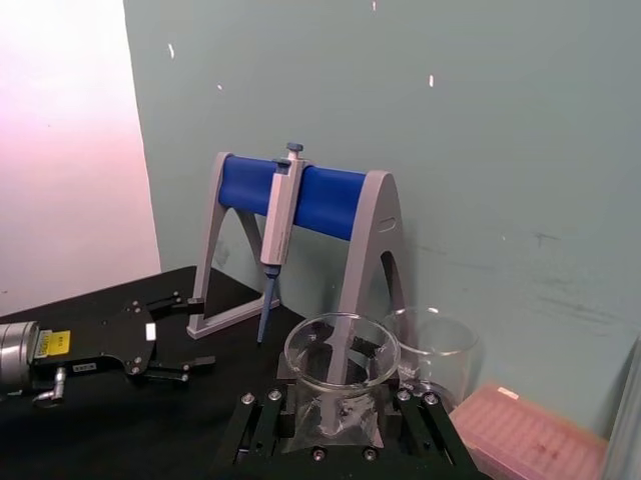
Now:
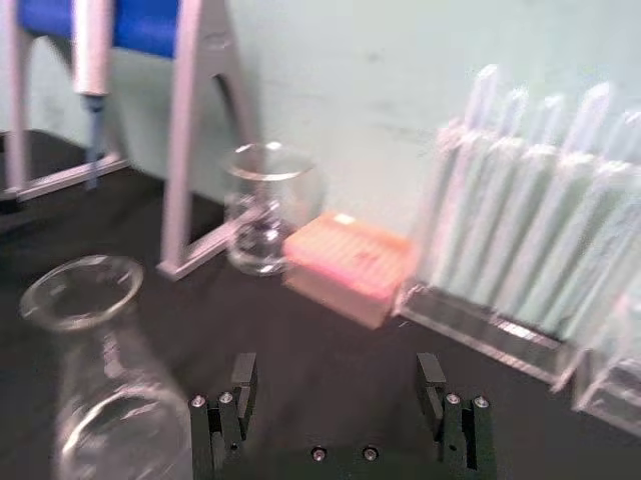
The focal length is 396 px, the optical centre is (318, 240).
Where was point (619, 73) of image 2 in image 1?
out of view
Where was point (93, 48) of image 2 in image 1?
[279, 230]
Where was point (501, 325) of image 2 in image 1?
out of view
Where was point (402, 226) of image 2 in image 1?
[580, 410]
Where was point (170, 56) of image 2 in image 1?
[348, 240]
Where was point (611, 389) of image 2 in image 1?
out of view
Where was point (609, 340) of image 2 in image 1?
out of view
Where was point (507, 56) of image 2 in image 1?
out of view
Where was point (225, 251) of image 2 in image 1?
hidden
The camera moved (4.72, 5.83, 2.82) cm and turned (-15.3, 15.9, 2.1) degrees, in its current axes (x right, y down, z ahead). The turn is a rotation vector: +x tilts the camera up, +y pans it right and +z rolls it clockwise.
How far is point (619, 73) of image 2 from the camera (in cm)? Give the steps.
In image 1: out of view, so can't triangulate
Depth ≈ 27.7 cm
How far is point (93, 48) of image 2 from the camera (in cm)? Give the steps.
In image 1: (279, 230)
Lens distortion: small
Without the rotation = (279, 230) rotated by (15.3, -15.9, -2.1) degrees = (154, 119)
Shift in y = 119 − 48 = 71 px
Pixels from centre = 119 − 240 = -121 px
Depth = (focal length × move down − pixels from centre × move ahead) ÷ shift = (396 × 5.83 − (-121) × 2.82) ÷ 71 = (2308.68 − (-341.22)) ÷ 71 = 2649.9 ÷ 71 = 37.3 cm
